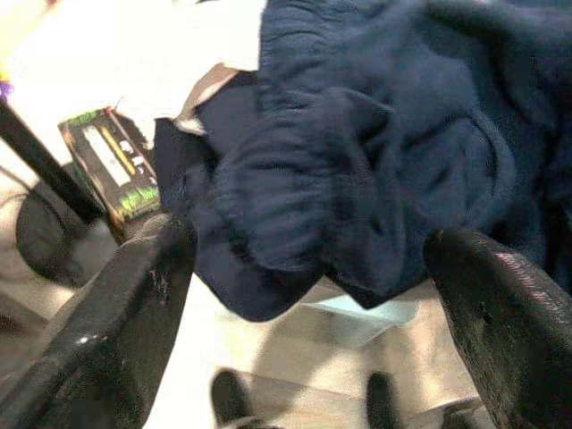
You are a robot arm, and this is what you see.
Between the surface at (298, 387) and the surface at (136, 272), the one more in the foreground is the surface at (136, 272).
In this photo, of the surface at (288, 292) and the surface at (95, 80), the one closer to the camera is the surface at (288, 292).
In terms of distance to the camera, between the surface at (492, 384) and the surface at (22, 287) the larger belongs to the surface at (22, 287).
